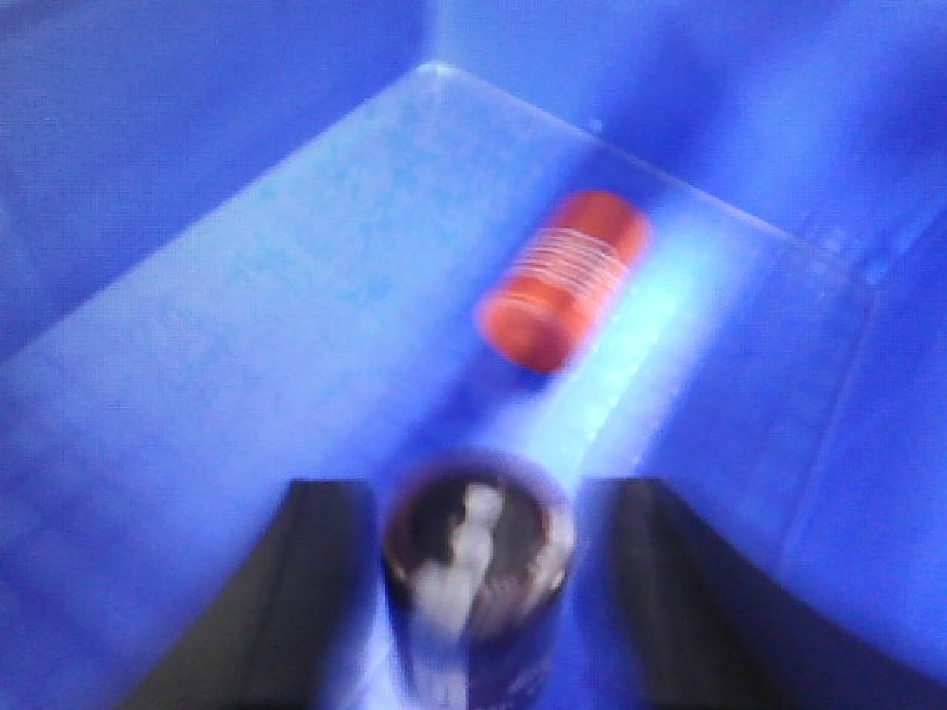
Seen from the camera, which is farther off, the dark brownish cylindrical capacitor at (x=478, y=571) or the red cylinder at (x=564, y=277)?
Measured from the camera, the farther of the dark brownish cylindrical capacitor at (x=478, y=571) and the red cylinder at (x=564, y=277) is the red cylinder.
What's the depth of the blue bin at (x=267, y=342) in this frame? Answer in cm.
The z-distance from the camera to the blue bin at (x=267, y=342) is 33.2 centimetres.
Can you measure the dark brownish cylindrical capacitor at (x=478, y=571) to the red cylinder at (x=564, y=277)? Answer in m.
The segment joining the dark brownish cylindrical capacitor at (x=478, y=571) and the red cylinder at (x=564, y=277) has a length of 0.214 metres.
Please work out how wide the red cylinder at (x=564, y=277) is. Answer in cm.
The breadth of the red cylinder at (x=564, y=277) is about 4.5 centimetres.
